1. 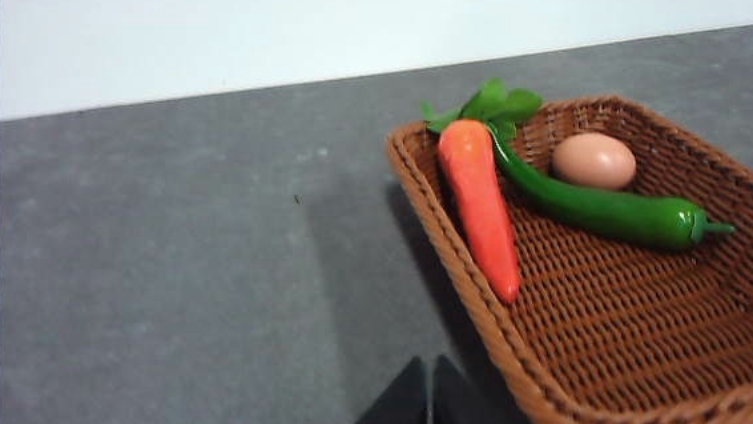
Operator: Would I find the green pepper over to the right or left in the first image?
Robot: Right
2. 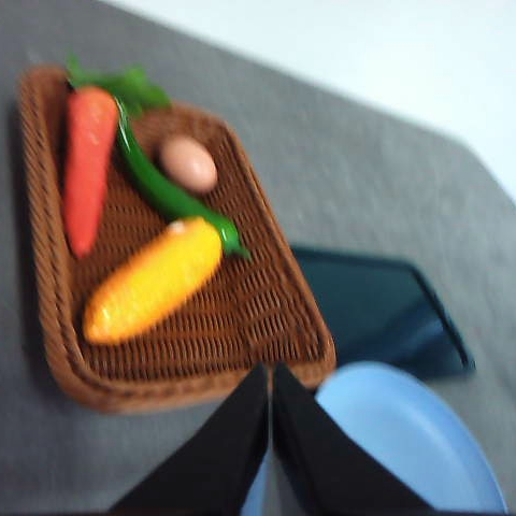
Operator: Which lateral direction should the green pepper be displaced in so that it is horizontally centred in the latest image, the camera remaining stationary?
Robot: Right
